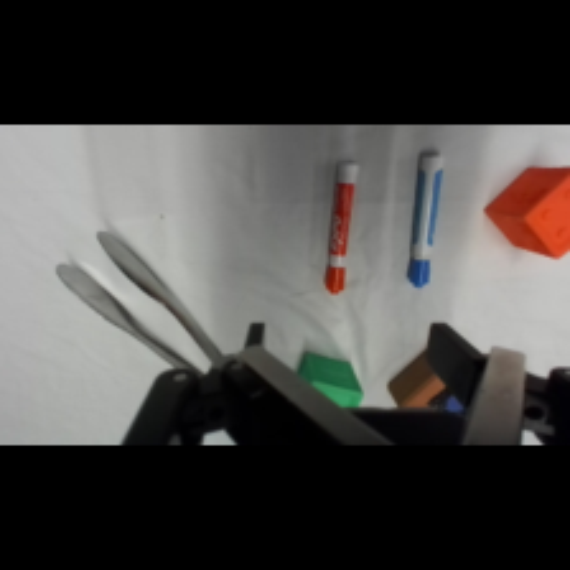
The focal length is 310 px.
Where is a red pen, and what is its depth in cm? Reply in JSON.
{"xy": [339, 227], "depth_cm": 28.8}
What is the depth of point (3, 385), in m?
0.345
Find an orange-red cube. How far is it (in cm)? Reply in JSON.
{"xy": [535, 212], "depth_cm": 25.8}
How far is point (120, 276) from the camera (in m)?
0.309
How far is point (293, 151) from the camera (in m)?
0.278
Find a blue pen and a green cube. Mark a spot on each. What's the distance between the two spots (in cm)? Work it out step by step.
Blue pen: at (423, 220), depth ≈ 29.0 cm
Green cube: at (332, 377), depth ≈ 31.7 cm
Gap in the image plane ≈ 17.7 cm
Depth gap = 31.7 - 29.0 = 2.7 cm
Straight-line distance = √(gap in the image plane² + depth gap²) = √(17.7² + 2.7²) = 17.9 cm
